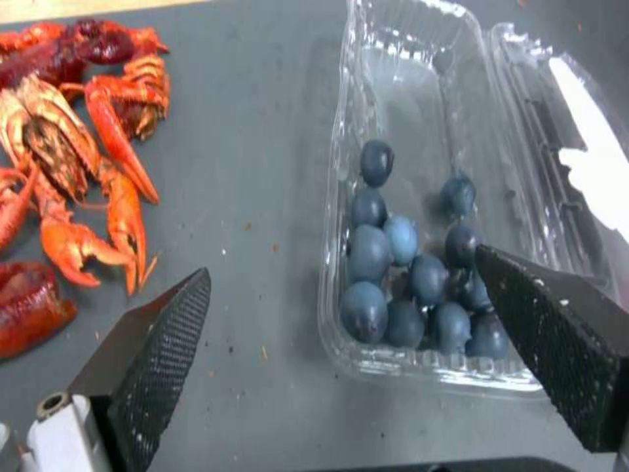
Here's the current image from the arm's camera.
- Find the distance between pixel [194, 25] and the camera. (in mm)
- 252 millimeters.
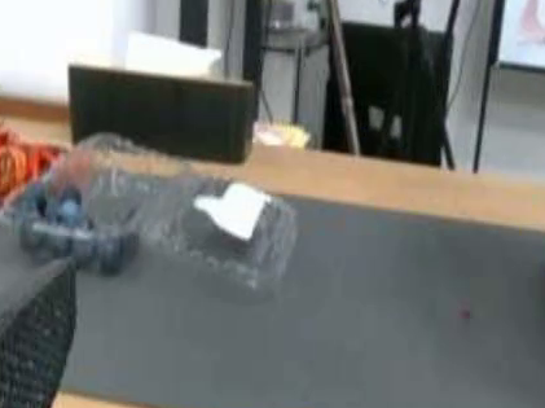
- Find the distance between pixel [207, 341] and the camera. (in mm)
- 389 millimeters.
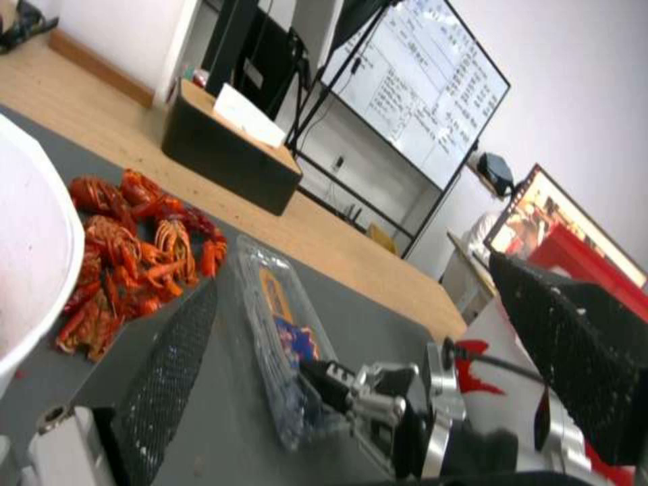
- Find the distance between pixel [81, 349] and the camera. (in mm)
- 256 millimeters.
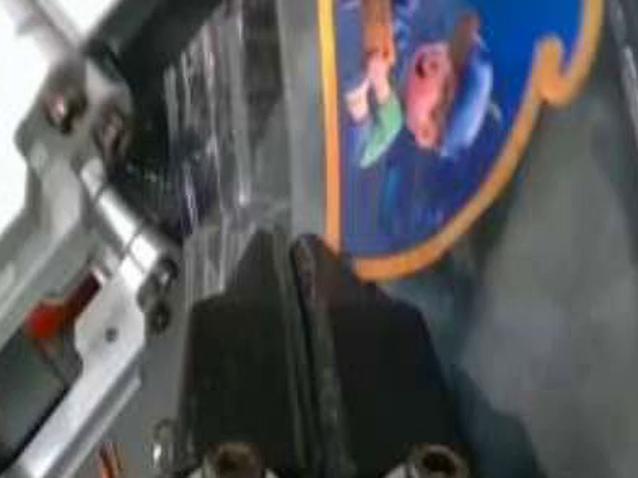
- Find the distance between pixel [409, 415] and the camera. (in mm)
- 101 millimeters.
